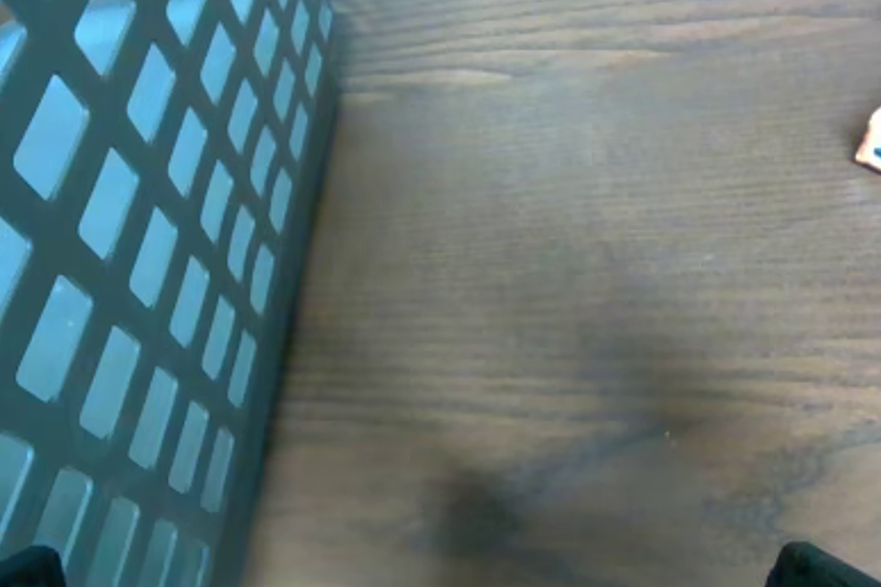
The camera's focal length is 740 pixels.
<question>How should the TCP move, along its own three axes, to reach the basket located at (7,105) in centimeters? Reply in plain English.</question>
<answer>It needs 7.5 cm to the left, 4.8 cm up and 7.0 cm forward.</answer>
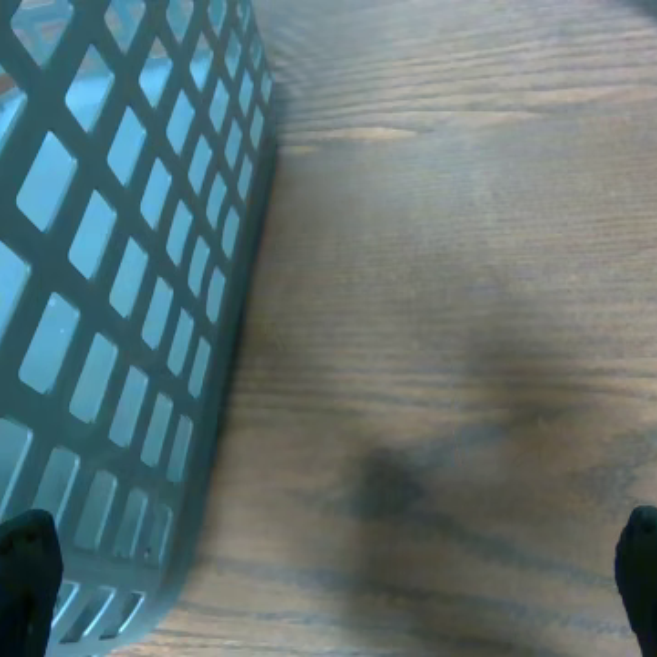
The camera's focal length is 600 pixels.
<question>How should the TCP move, along its own three axes, to reach the basket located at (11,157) in centimeters? Reply in plain English.</question>
<answer>It needs 7.5 cm to the left, 4.8 cm up and 6.9 cm forward.</answer>
